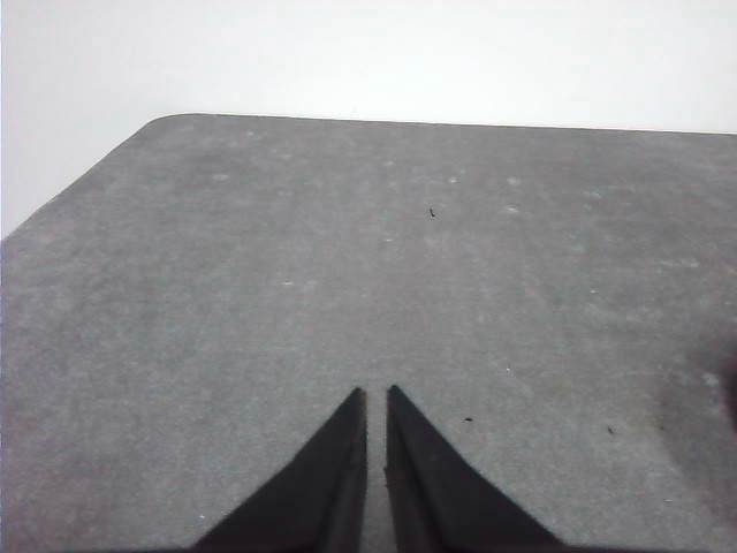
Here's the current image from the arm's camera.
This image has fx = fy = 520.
From the camera, how far is the spot at 174,122 in centimetres? Round it. Tell me briefly.
=> Somewhere near 67cm.
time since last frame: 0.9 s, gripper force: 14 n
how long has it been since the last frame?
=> it's been 0.9 seconds since the last frame.
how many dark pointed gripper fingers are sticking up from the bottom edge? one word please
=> two
What's the camera depth reading for the spot at pixel 542,446 in centimetres? Round it. Tell me briefly.
=> Looks like 26cm.
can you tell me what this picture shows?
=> a mostly bare, worn grey surface with a few small dark specks, a plain white background behind it, dark gripper fingers at the bottom and a bit of something dark reddish at the right edge.
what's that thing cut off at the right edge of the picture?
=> something dark reddish, mostly out of view
